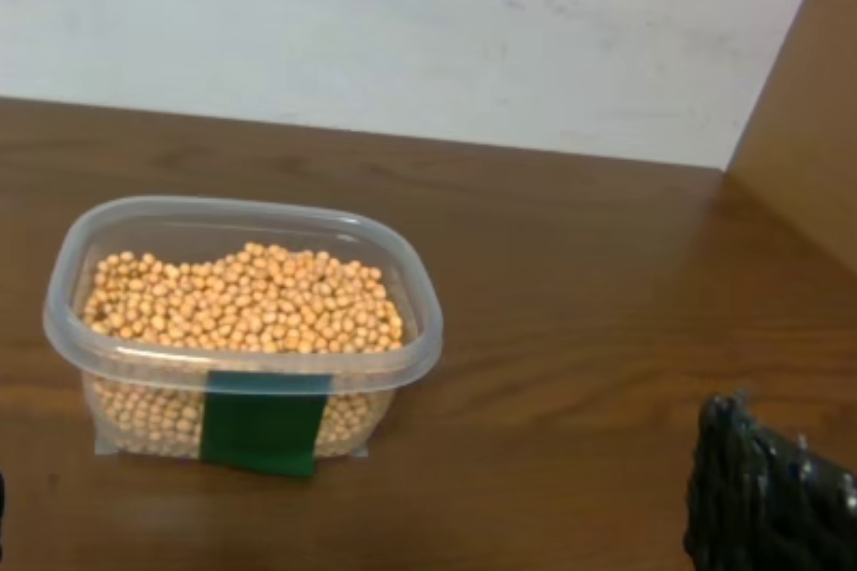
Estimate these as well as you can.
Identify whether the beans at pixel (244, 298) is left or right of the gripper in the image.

With respect to the fingers, the beans at pixel (244, 298) are located on the left.

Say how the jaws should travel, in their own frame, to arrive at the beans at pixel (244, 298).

In the end effector's own frame, reaching the beans at pixel (244, 298) takes a move of 1.6 inches to the left, 3.4 inches down and 8.0 inches forward.

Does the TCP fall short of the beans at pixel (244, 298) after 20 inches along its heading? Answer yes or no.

no

